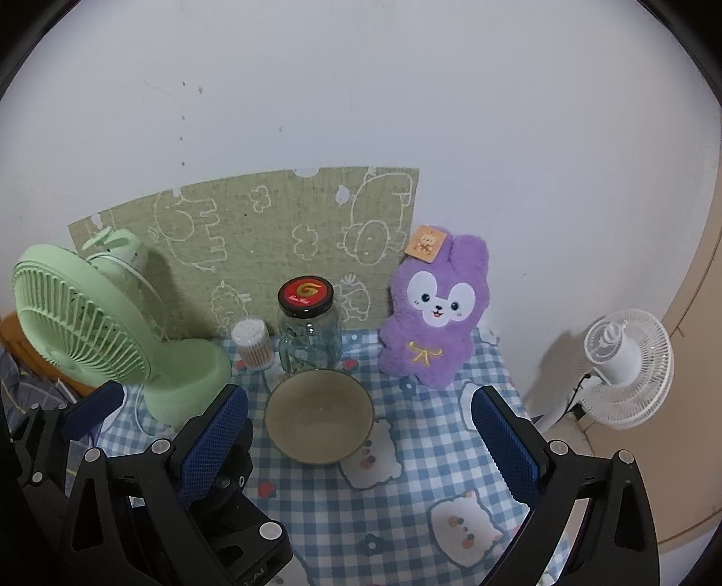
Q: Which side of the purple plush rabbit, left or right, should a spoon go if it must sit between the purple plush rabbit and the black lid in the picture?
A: left
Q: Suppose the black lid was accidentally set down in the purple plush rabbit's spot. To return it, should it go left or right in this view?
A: left
